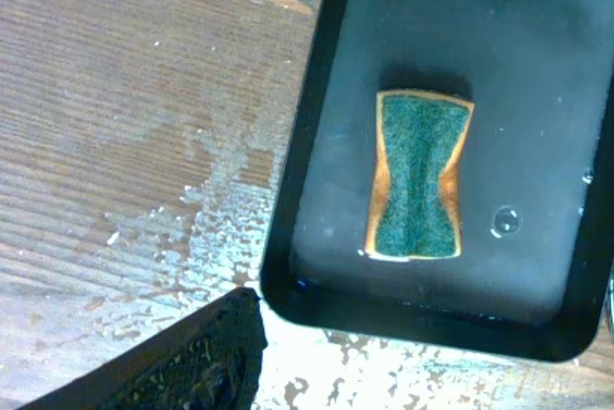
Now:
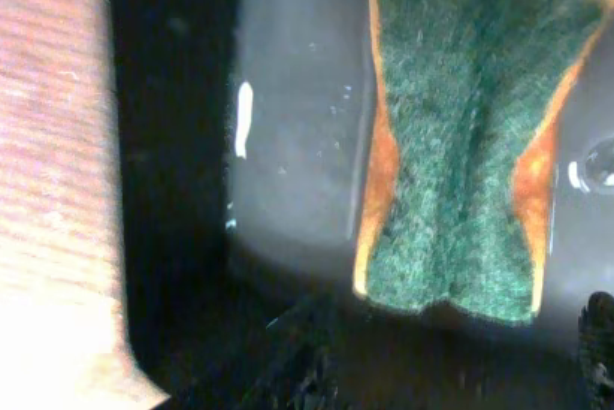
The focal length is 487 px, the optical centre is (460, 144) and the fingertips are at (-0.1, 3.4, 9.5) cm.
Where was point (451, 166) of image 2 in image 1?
[413, 178]
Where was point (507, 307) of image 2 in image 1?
[443, 250]
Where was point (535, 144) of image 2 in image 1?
[448, 171]
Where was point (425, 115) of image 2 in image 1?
[401, 156]
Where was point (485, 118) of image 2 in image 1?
[426, 157]
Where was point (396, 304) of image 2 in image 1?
[390, 255]
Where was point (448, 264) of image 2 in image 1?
[413, 235]
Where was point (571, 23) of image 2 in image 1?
[456, 116]
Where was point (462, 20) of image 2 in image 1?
[414, 118]
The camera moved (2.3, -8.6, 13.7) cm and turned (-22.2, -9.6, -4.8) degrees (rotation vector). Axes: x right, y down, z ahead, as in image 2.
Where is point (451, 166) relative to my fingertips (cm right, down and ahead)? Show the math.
Match in image 1: (413, 178)
Lens distortion: small
Without the rotation = (413, 178) rotated by (22.2, 9.6, 4.8) degrees = (501, -17)
Parallax in y = -17 − 166 = -183 px
Pixels from centre = -17 − 144 = -161 px
Depth = (focal length × move down − pixels from centre × move ahead) / parallax = (487 × (-8.6) − (-161) × 13.7) / (-183) = (-4188.2 − (-2205.7)) / (-183) = -1982.5 / (-183) = 10.8 cm
Right of the camera = (x − centre x) × depth / focal length = (451 − 460) × 10.8 / 487 = -0.2 cm
Down from the camera = (y − centre y) × depth / focal length = (166 − 144) × 10.8 / 487 = 0.5 cm
Offset = (right, down, depth) − fingertips = (-0.2, 0.5, 10.8) − (-0.1, 3.4, 9.5) = (-0.1, -2.9, 1.3) cm
Between the fingers? no
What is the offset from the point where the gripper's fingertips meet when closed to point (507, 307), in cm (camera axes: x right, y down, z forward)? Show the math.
Match in image 1: (443, 250)
Lens distortion: small
Without the rotation = (443, 250) rotated by (22.2, 9.6, 4.8) degrees = (525, 60)
Parallax in y = 60 − 307 = -247 px
Pixels from centre = 60 − 144 = -84 px
Depth = (focal length × move down − pixels from centre × move ahead) / parallax = (487 × (-8.6) − (-84) × 13.7) / (-247) = (-4188.2 − (-1150.8)) / (-247) = -3037.4 / (-247) = 12.3 cm
Right of the camera = (x − centre x) × depth / focal length = (507 − 460) × 12.3 / 487 = 1.2 cm
Down from the camera = (y − centre y) × depth / focal length = (307 − 144) × 12.3 / 487 = 4.1 cm
Offset = (right, down, depth) − fingertips = (1.2, 4.1, 12.3) − (-0.1, 3.4, 9.5) = (1.3, 0.7, 2.8) cm
Between the fingers? no
